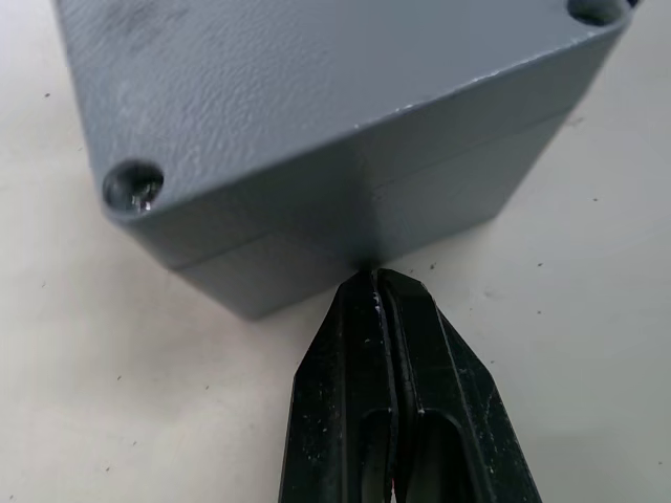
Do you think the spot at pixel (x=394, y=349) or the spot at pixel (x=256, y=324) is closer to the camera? The closer one is the spot at pixel (x=394, y=349).
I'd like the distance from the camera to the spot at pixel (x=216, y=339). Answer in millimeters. Close to 99 mm.
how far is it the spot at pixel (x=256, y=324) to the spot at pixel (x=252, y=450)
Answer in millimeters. Just about 28 mm.
